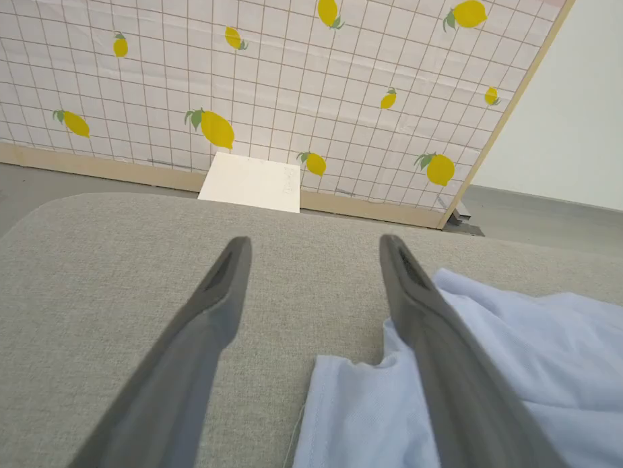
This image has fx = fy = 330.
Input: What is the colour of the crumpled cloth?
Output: Pale blue
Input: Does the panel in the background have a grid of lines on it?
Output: Yes, the panel in the background has a grid of lines on it.
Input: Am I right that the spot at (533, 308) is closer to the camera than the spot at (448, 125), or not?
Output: Yes.
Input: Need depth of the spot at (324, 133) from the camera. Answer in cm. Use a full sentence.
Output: The camera is separated from the spot at (324, 133) by 76.4 cm.
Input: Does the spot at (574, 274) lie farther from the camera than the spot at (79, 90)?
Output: No.
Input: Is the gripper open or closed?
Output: The gripper is open.
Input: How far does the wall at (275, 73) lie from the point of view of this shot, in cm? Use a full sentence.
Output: Relative to the camera, the wall at (275, 73) sits at a depth of 67.1 cm.
